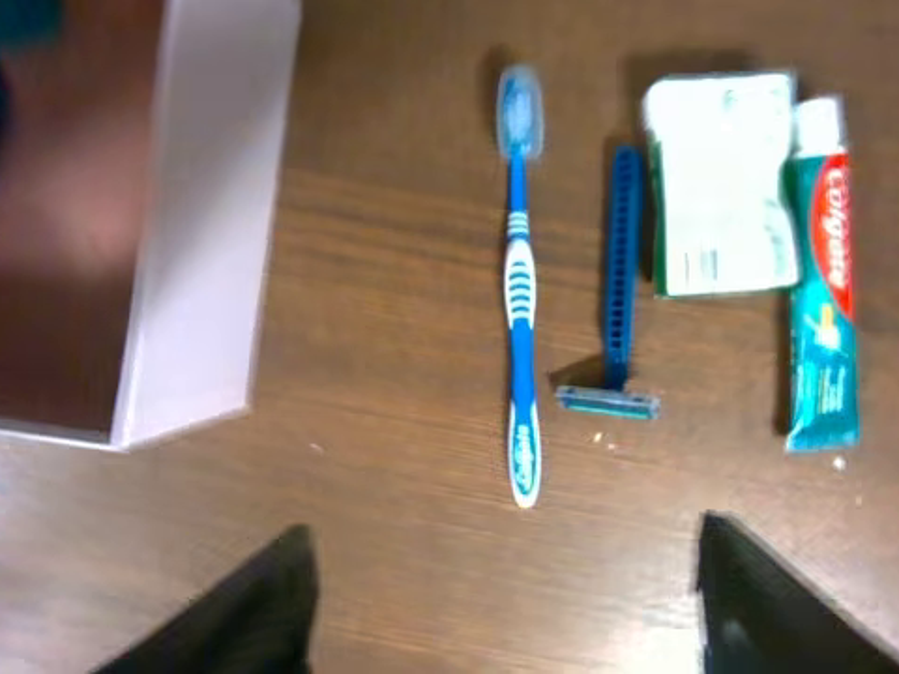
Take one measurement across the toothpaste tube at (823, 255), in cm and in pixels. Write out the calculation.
True size ~ 14.5 cm
Edges: (823, 98), (823, 448)
Size in the image = 448 - 98 = 350 px
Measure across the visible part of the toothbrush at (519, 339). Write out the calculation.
True size ~ 18.8 cm
Edges: (519, 66), (519, 506)
Size in the image = 506 - 66 = 440 px
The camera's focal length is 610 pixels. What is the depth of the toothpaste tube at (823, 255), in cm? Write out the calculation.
Distance = focal length * true size / size in the image = 610 * 14.5 / 350 = 25.3 cm
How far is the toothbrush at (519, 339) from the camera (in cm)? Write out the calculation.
Distance = focal length * true size / size in the image = 610 * 18.8 / 440 = 26.1 cm
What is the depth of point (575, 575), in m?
0.275
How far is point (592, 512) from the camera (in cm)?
27.3
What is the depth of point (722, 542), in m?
0.085
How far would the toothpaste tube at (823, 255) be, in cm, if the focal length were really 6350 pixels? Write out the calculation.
Distance = focal length * true size / size in the image = 6350 * 14.5 / 350 = 263.1 cm
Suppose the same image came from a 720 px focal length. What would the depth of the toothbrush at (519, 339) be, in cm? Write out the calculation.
Distance = focal length * true size / size in the image = 720 * 18.8 / 440 = 30.8 cm
